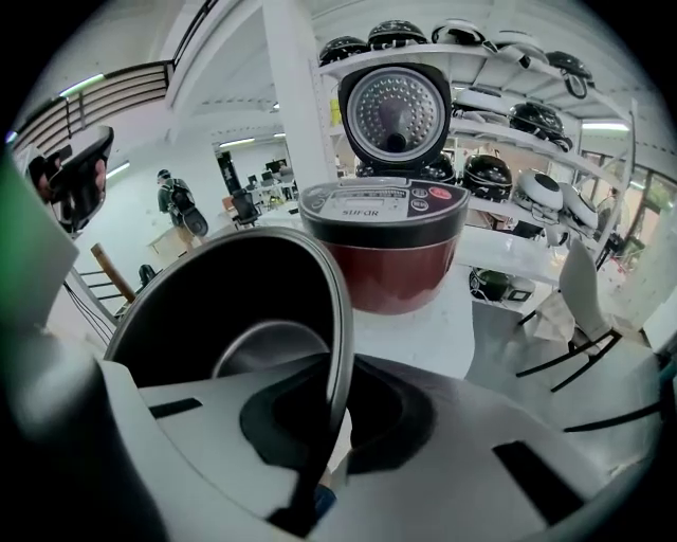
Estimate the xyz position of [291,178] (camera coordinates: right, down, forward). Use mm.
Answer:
(-1635, -3130, 4516)

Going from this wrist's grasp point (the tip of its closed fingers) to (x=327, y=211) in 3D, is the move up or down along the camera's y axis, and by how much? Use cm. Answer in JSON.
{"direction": "up", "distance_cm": 12.2}

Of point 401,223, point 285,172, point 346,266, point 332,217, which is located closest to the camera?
point 401,223

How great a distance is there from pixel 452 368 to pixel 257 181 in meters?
6.77

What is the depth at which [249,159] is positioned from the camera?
426.8cm

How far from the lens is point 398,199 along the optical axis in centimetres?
14.4

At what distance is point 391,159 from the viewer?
0.36m

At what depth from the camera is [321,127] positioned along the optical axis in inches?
32.53

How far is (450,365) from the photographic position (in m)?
0.20

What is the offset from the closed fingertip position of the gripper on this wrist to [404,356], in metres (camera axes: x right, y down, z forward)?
(0.106, 0.074, 0.124)

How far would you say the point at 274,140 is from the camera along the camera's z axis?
15.065ft

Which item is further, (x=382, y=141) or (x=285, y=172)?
(x=285, y=172)

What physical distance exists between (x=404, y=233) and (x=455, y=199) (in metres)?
0.07

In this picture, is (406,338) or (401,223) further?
(406,338)

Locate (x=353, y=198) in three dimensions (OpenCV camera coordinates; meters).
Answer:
(0.012, -0.083, 0.160)

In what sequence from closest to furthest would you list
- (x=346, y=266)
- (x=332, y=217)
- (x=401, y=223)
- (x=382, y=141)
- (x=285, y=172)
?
(x=401, y=223) → (x=332, y=217) → (x=346, y=266) → (x=382, y=141) → (x=285, y=172)

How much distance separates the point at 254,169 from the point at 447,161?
610.8 centimetres

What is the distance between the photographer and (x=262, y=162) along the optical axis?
464.8cm

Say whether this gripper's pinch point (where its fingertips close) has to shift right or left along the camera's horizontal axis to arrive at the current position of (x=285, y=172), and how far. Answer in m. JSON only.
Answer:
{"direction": "left", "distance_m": 1.862}

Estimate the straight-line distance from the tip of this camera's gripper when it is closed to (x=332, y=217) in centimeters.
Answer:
12.1

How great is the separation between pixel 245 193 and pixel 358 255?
4448 millimetres

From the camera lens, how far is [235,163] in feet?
13.15

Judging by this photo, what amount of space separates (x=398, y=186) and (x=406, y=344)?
0.763 ft

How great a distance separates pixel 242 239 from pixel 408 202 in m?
0.16

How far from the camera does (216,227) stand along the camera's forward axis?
3.35m

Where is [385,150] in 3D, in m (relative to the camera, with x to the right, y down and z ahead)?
(0.114, -0.334, 0.355)

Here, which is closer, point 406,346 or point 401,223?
point 401,223
